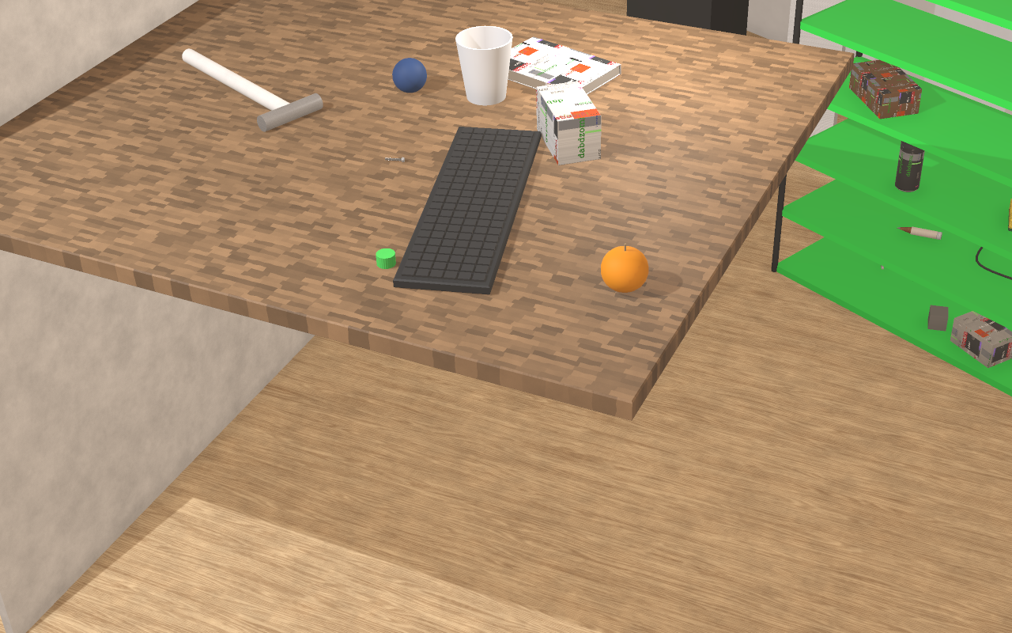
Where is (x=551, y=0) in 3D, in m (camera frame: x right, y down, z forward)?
(0.158, -1.095, 5.027)

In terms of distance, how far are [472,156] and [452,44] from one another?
437 mm

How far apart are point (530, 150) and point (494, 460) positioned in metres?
1.029

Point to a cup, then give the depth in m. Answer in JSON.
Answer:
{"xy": [485, 62], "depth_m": 2.290}

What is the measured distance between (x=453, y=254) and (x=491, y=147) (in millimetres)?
305

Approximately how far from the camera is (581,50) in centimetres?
250.5

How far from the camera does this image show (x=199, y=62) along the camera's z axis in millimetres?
2457

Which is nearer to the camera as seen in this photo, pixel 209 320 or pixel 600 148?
pixel 600 148

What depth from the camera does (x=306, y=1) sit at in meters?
2.710

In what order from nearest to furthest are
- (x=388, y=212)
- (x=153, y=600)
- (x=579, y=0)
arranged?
(x=388, y=212), (x=153, y=600), (x=579, y=0)

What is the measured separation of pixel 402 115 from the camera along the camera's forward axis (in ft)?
7.620

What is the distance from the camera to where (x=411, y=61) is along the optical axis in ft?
7.734

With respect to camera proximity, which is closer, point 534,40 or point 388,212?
point 388,212

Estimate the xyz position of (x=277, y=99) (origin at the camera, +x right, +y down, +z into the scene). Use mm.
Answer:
(-367, -348, 2326)

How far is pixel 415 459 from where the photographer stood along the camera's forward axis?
3063 millimetres

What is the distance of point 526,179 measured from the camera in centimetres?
212.8

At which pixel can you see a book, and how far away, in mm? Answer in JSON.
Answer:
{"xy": [558, 66], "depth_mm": 2413}

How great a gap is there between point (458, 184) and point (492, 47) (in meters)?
0.358

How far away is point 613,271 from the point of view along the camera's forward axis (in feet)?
6.112
